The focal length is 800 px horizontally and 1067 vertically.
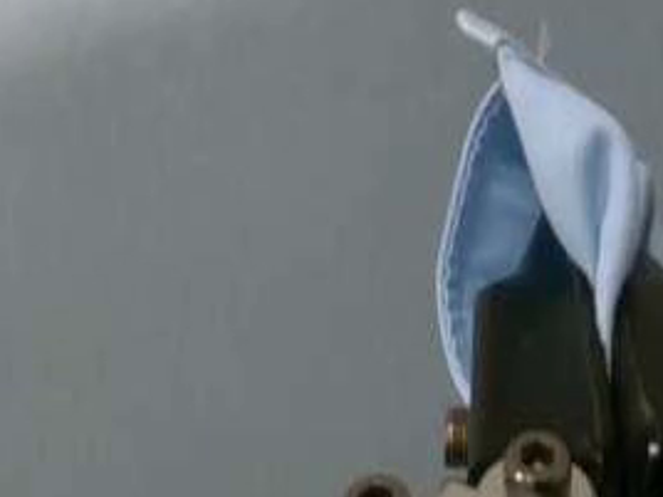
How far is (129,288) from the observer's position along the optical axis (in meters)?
0.52

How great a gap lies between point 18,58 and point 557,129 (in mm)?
444

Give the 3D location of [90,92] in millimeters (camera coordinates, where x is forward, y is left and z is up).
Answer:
(501, 134, 67)

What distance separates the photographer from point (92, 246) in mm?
522

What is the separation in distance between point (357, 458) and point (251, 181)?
0.490 feet

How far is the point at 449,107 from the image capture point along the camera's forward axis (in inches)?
18.13

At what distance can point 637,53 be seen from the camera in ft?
1.41

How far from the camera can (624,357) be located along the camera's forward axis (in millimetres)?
105

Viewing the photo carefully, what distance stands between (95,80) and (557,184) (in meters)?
0.42

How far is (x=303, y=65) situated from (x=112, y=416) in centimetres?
21.5

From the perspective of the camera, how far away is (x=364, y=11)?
45.8cm

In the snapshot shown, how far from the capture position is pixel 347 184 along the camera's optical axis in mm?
482

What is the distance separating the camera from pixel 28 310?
1.777ft

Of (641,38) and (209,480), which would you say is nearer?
(641,38)

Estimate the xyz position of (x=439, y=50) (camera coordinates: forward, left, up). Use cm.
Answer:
(45.5, -6.2, 8.4)

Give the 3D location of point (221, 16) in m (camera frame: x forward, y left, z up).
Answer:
(0.476, 0.059, 0.098)

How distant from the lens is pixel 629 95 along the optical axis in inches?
17.21

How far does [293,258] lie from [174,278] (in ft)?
0.24

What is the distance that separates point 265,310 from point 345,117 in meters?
0.10
